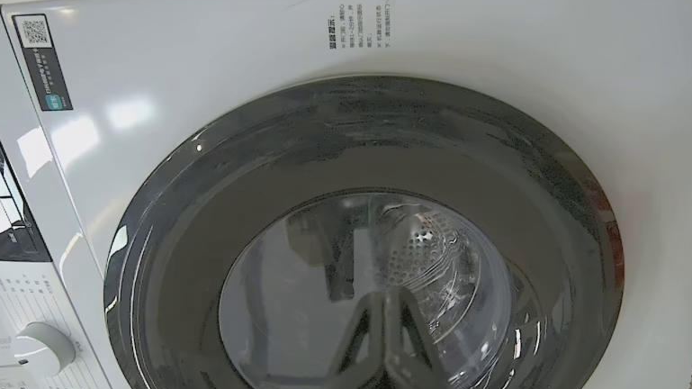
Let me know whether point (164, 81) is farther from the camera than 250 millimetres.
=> Yes.
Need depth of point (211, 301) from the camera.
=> 40.8 centimetres.
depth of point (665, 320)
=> 45.4 centimetres.
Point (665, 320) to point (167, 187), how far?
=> 51.9 centimetres.
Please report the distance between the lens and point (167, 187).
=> 34.7 centimetres.
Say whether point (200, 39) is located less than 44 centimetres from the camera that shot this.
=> Yes.
